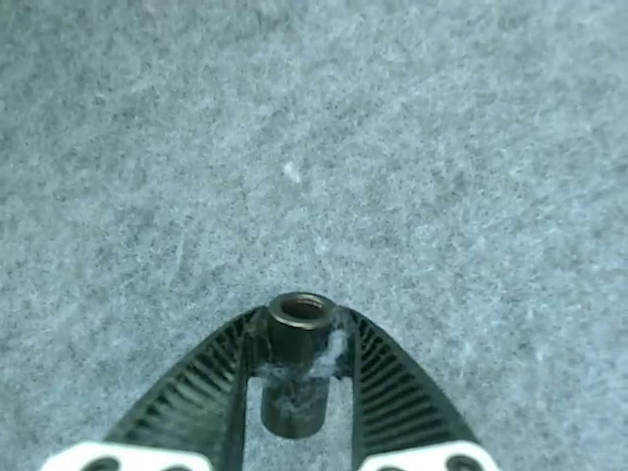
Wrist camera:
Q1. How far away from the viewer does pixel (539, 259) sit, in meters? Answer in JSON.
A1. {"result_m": 0.141}

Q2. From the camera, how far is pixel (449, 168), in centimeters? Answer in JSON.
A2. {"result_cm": 15.1}

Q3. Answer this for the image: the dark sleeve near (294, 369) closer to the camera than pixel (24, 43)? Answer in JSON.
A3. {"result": true}

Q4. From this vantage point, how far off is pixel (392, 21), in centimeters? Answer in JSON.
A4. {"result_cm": 16.1}

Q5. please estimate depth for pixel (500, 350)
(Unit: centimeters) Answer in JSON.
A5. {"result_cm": 14.1}

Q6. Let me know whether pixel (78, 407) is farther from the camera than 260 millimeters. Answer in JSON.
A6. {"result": false}

